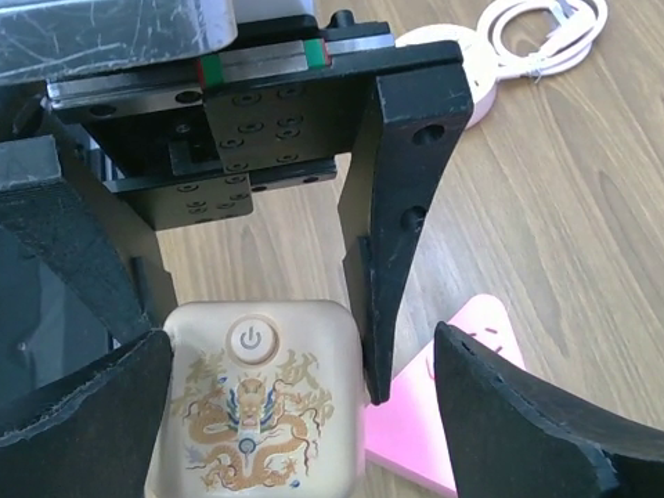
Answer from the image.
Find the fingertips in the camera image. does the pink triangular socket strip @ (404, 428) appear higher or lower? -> In the camera image, the pink triangular socket strip @ (404, 428) appears lower than the fingertips.
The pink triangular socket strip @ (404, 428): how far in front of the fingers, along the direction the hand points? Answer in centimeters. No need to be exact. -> 6 centimeters ahead.
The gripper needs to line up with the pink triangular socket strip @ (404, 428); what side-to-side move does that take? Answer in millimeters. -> Close to 57 millimeters right.
